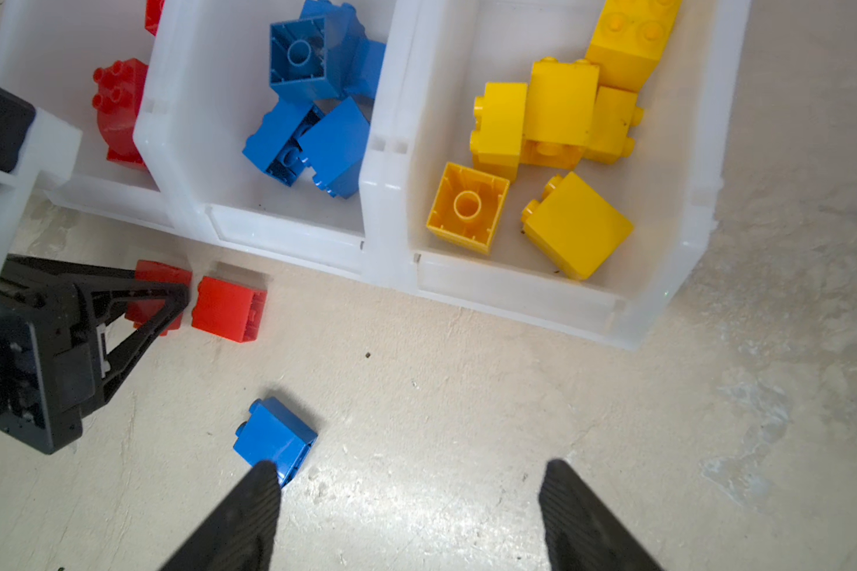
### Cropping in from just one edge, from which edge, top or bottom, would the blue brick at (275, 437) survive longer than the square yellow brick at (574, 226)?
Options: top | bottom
top

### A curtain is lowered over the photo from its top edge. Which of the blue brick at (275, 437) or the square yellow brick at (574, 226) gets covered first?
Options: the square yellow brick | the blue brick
the square yellow brick

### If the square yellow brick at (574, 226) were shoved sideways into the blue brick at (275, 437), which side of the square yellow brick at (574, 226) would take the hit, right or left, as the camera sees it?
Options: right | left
left

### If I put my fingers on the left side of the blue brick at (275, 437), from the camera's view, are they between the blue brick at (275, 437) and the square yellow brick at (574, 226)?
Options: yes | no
no

